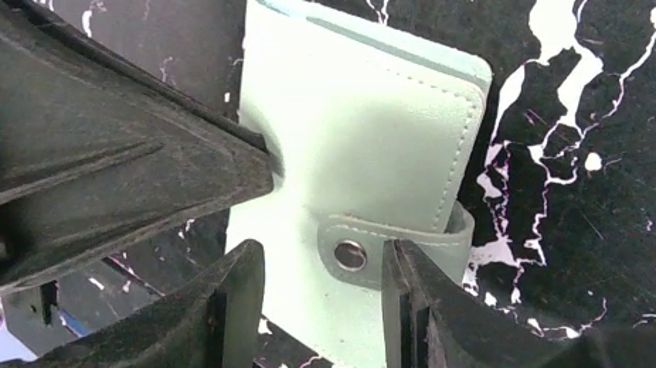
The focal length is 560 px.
How far forward must the end effector still travel before its fingertips draw level with the soft sage-green folding card holder at <366, 109> (cm)? A rough figure will do. Digits only. 3
Gripper pointing at the soft sage-green folding card holder at <366, 109> with under 1 cm of offset from its axis? True or false? false
